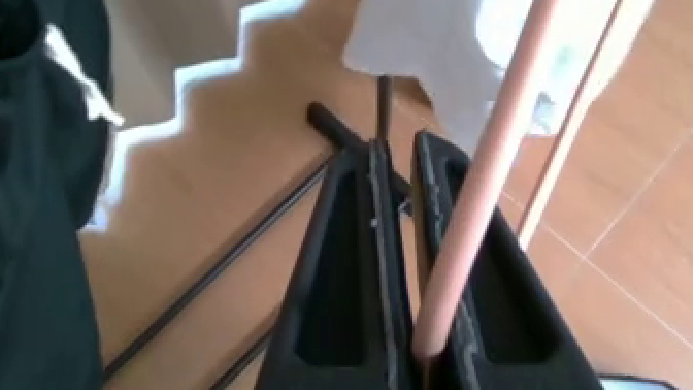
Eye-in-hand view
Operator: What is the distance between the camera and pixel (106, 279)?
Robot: 1258mm.
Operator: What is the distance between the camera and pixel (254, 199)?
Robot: 1308mm.
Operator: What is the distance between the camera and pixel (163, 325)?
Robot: 1222mm.
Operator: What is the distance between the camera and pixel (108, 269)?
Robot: 1266mm.
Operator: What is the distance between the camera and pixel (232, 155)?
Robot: 1342mm.
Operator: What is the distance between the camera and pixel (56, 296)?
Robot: 499mm.
